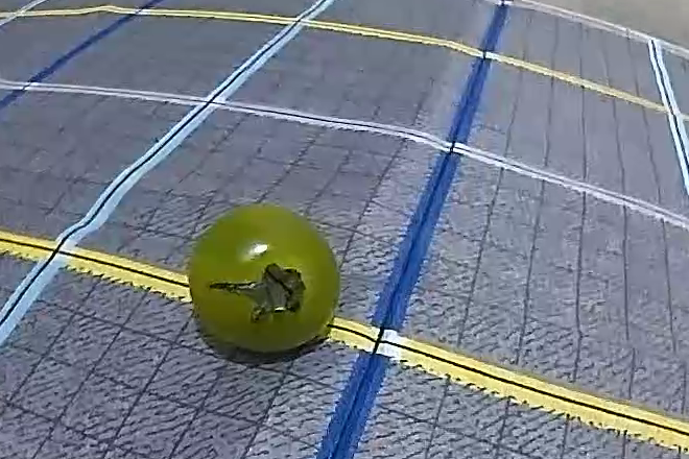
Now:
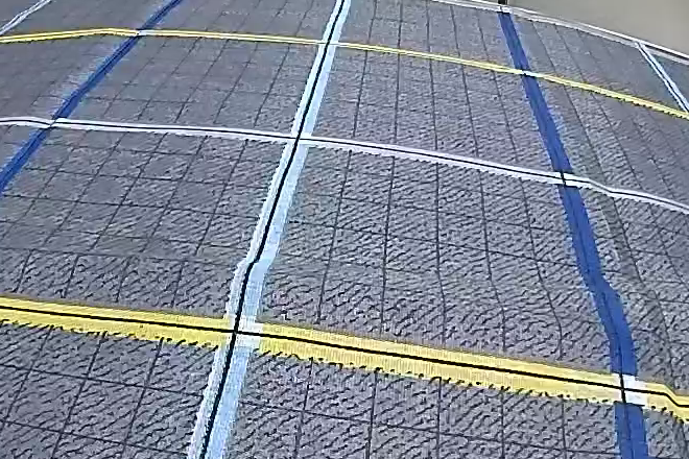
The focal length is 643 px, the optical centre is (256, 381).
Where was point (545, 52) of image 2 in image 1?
out of view
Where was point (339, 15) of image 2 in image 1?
[660, 76]
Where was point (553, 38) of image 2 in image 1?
out of view
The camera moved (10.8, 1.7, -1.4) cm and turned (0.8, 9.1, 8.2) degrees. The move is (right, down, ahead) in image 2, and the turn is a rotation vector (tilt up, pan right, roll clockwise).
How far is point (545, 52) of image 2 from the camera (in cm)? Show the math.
Match in image 1: out of view, so can't triangulate
Depth ≈ 31.0 cm
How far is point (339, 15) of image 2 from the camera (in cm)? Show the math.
Match in image 1: (660, 76)
Lens distortion: too large to triangulate
Depth ≈ 33.2 cm
